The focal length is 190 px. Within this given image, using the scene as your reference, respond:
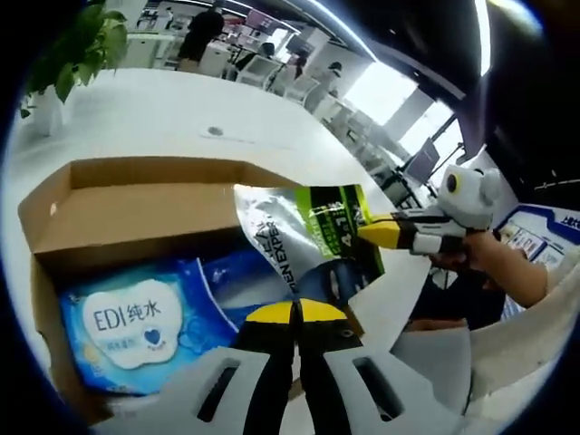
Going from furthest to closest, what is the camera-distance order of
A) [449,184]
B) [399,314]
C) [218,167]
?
[399,314], [218,167], [449,184]

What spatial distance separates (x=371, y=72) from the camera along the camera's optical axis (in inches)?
157.24

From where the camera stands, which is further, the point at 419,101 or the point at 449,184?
the point at 419,101

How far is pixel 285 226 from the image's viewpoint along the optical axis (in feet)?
0.517

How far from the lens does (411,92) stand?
138.90 inches

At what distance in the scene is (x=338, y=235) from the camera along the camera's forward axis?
7.49 inches

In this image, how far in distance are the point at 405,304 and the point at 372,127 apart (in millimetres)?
4688

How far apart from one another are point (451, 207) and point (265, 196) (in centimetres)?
21.5

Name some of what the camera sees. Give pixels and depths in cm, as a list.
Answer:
- silver-and-green pouch (304, 240): 16.2 cm

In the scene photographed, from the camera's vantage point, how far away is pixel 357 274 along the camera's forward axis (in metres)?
0.193

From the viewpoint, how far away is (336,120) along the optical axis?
14.529 feet

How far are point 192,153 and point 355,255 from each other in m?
0.337

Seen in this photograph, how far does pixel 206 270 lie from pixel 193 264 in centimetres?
1.7

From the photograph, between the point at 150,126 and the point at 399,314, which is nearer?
the point at 150,126

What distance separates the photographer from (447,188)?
0.182 meters

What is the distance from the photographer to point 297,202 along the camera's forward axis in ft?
0.586

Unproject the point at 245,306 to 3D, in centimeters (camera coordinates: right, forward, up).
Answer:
(-4.8, 15.9, -8.4)

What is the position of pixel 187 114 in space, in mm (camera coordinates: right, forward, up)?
(-287, 389, 264)
